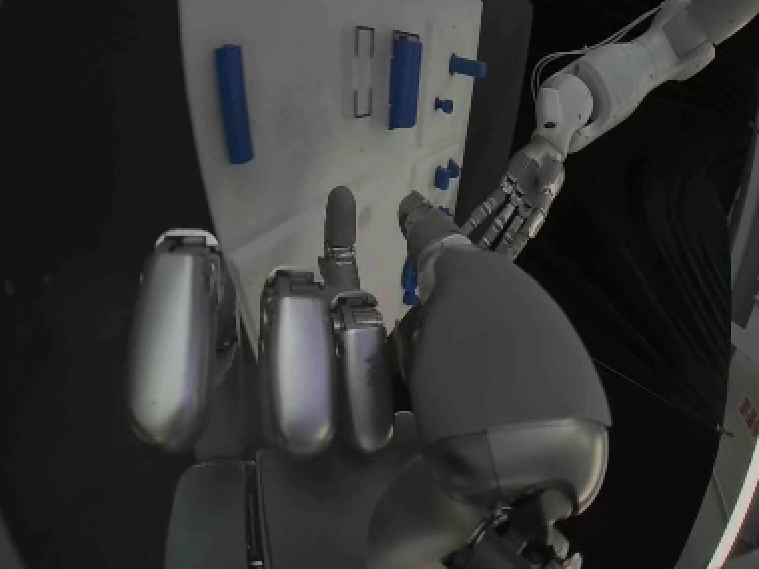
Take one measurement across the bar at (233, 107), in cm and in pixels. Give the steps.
True size ≈ 5.1 cm
Edge pixels: (226, 44), (240, 162)
Size in the image = √((240 - 226)² + (162 - 44)²) = 119 px
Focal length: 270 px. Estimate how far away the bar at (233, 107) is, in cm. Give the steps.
Depth = focal length × true size / size in the image = 270 × 5.1 / 119 = 11.6 cm
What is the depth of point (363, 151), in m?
0.232
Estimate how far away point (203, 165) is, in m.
0.123
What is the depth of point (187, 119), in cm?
10.9
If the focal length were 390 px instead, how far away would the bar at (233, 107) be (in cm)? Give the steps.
Depth = focal length × true size / size in the image = 390 × 5.1 / 119 = 16.7 cm
